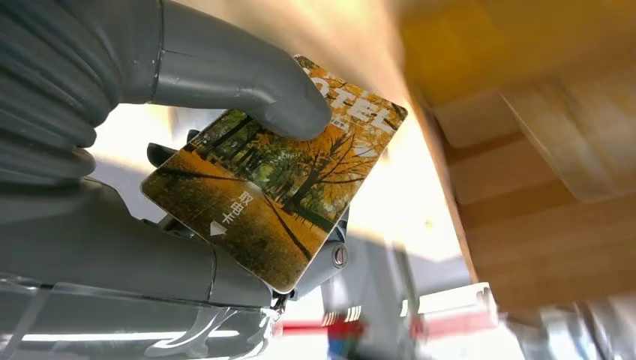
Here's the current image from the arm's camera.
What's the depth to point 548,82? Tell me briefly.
Depth: 0.120 metres.
